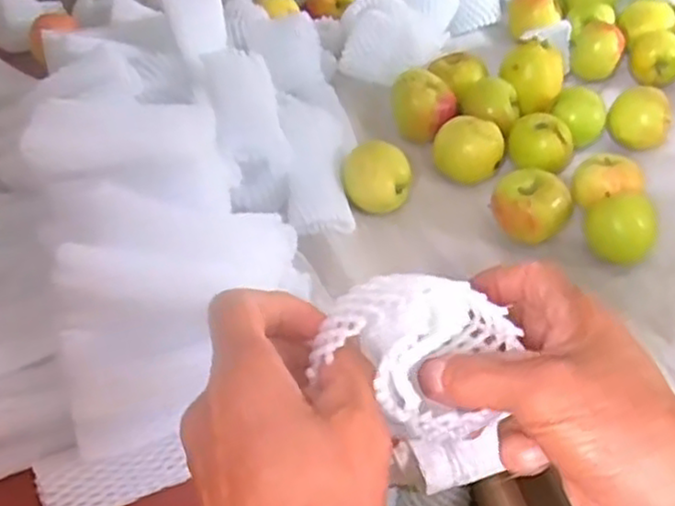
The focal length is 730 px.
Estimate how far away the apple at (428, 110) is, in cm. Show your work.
Endpoints: (424, 68), (424, 143)
Physical size ≈ 7.6 cm
Size in pixels = 143 - 68 = 75 px
Depth = focal length × physical size / size in pixels = 730 × 7.6 / 75 = 74.0 cm
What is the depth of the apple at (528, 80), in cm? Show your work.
Endpoints: (531, 39), (531, 112)
Physical size ≈ 7.7 cm
Size in pixels = 112 - 39 = 73 px
Depth = focal length × physical size / size in pixels = 730 × 7.7 / 73 = 77.0 cm
